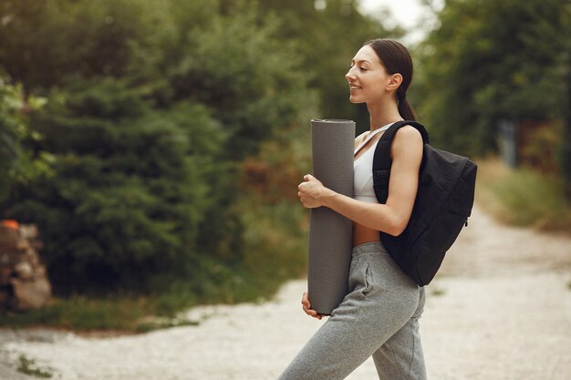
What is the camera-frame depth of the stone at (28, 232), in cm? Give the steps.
Edges: (18, 230), (38, 230)
Real size across the line of sight ≈ 19.0 cm
Size in the image = 38 - 18 = 20 px
Focal length ≈ 770 px
Depth = focal length × real size / size in the image = 770 × 19.0 / 20 = 731.5 cm
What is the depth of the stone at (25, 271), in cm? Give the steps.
Edges: (14, 270), (33, 270)
Real size across the line of sight ≈ 17.7 cm
Size in the image = 33 - 14 = 19 px
Depth = focal length × real size / size in the image = 770 × 17.7 / 19 = 717.3 cm
